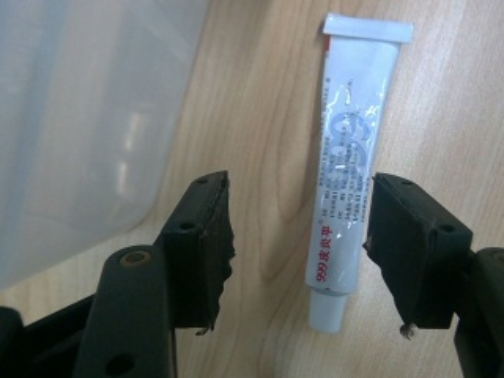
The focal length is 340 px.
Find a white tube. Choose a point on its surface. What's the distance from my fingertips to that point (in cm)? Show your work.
Where the fingertips would meet: pixel (298, 212), depth ≈ 11.4 cm
White tube: pixel (366, 40), depth ≈ 13.7 cm
Forward = object depth - fingertip depth = 13.7 - 11.4 = 2.3 cm
Right of the fingertips ≈ 2.9 cm
Down from the fingertips ≈ -6.7 cm
Total distance = √(forward² + right² + down²) = √(2.3² + 2.9² + (-6.7)²) = 7.7 cm
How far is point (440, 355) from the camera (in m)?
0.155
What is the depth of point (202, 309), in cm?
7.7
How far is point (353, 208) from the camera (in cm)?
13.4
